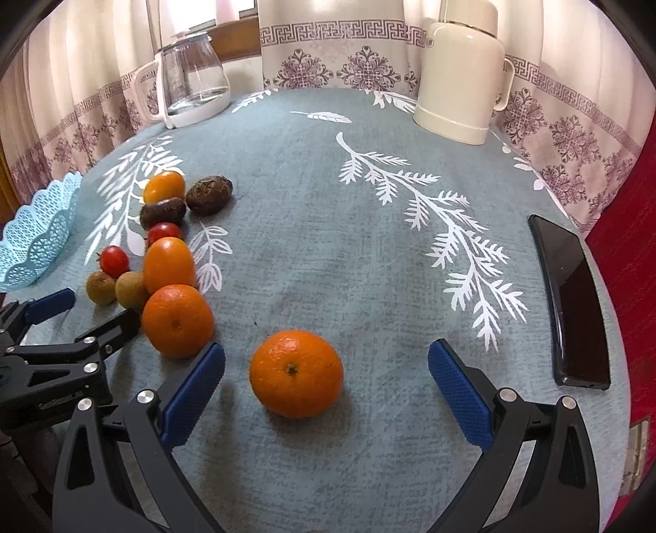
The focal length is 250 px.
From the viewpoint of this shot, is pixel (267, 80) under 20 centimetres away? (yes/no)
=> no
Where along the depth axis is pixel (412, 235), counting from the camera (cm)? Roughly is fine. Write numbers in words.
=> seventeen centimetres
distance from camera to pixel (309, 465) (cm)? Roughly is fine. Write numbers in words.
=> nine centimetres
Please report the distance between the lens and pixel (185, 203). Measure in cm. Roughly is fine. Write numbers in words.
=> eighteen centimetres
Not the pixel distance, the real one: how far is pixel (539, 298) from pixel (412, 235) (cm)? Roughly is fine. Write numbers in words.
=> eleven centimetres
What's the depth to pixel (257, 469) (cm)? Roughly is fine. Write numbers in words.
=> eight centimetres
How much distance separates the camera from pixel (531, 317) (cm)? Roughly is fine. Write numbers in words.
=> thirteen centimetres
